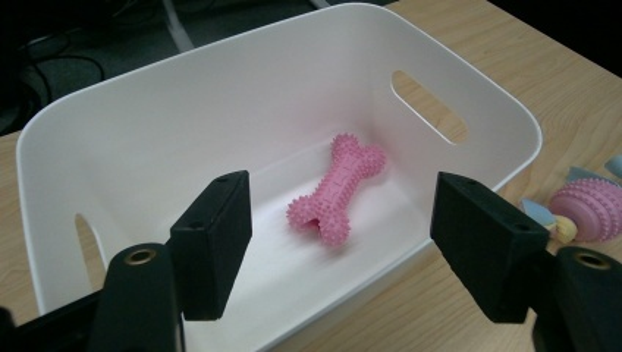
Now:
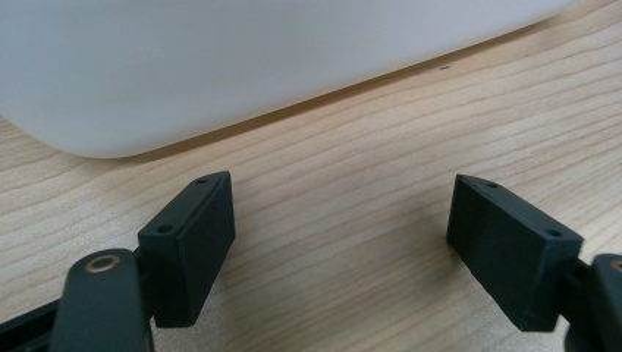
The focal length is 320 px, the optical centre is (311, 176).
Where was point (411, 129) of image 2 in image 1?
[367, 332]
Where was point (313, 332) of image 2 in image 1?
out of view
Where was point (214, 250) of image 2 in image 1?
on the gripper
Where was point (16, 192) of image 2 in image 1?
out of view
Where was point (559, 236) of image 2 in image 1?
on the gripper
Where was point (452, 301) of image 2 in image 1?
out of view
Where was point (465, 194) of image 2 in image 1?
on the gripper
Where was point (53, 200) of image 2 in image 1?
out of view
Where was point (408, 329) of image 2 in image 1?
out of view
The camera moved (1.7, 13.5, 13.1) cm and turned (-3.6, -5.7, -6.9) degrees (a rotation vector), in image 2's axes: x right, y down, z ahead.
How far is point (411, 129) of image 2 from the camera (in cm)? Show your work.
In image 1: (367, 332)
Lens distortion: small
Without the rotation = (367, 332) rotated by (3.6, 5.7, 6.9) degrees = (380, 318)
Parallax in y = 318 - 129 = 189 px
Pixels from centre = 318 - 176 = 142 px
Depth = (focal length × move down - pixels from centre × move ahead) / parallax = (320 × 13.5 - 142 × 13.1) / 189 = (4320 - 1860.2) / 189 = 2459.8 / 189 = 13.0 cm
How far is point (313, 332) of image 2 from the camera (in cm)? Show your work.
In image 1: out of view, so can't triangulate
Depth by eye ≈ 9.3 cm
